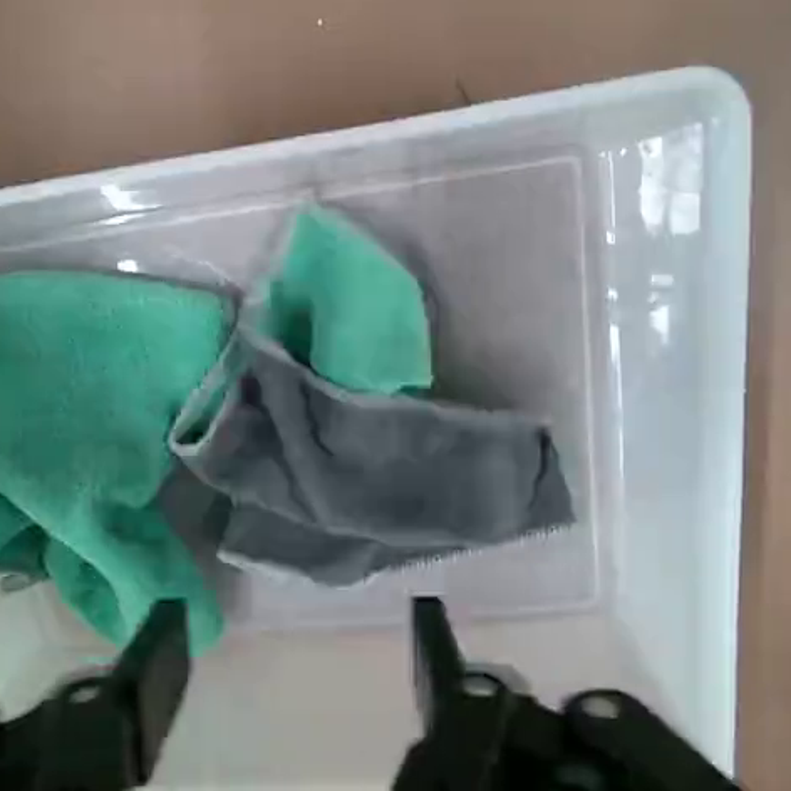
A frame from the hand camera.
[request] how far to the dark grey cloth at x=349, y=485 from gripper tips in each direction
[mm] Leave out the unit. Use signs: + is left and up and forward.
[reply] [-12, 5, 106]
